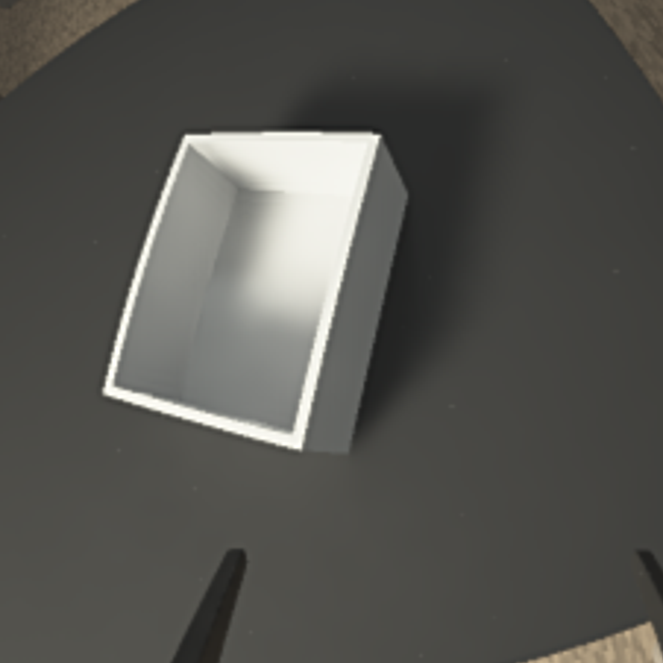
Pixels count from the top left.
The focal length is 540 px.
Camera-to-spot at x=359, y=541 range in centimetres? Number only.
29.9
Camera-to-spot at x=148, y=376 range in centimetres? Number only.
32.9
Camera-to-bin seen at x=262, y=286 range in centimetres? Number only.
35.9
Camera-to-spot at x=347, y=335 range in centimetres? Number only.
28.4
